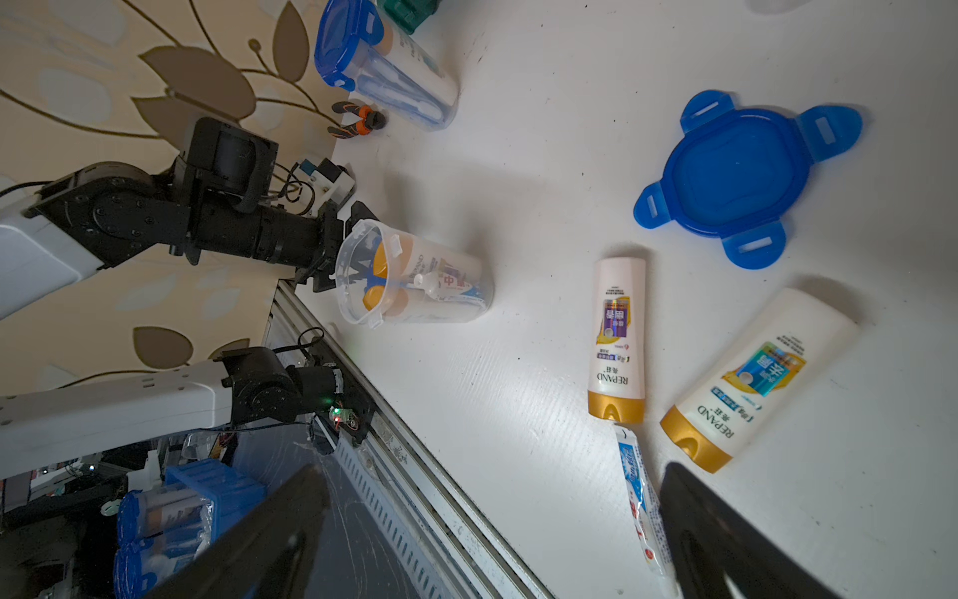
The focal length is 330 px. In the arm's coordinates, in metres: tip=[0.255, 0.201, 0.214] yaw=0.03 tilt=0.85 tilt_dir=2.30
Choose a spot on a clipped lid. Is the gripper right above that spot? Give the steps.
Clipped lid: at (351, 21)
Where the gripper would land: (642, 400)
Gap right in the picture ≈ -0.208 m
Gap up in the picture ≈ 0.316 m
Picture right, in the arm's axes = (cos(yaw), sin(yaw)) = (cos(0.03), sin(0.03)) = (1.000, 0.030)
Picture up, in the arm's axes = (-sin(yaw), cos(yaw)) = (-0.030, 1.000)
Move = gap right × picture right + gap up × picture up = -0.208 × (1.000, 0.030) + 0.316 × (-0.030, 1.000) = (-0.217, 0.310) m
Goal = tip + move = (0.255, 0.201) + (-0.217, 0.310) = (0.038, 0.511) m
Length of the move = √((-0.217)² + 0.310²) = 0.378 m
Lined up (within 0.02 m)? 0.378 ≥ 0.02, so no
